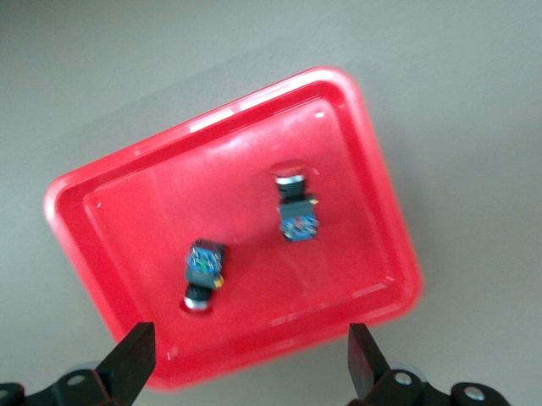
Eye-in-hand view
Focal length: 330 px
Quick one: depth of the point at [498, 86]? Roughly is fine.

0.32 meters.

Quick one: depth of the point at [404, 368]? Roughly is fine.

0.38 meters.

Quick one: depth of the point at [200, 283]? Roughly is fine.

0.34 meters.

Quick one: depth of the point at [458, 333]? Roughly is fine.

0.37 meters.

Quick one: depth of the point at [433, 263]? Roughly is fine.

0.36 meters.

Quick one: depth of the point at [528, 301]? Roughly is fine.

0.36 meters.

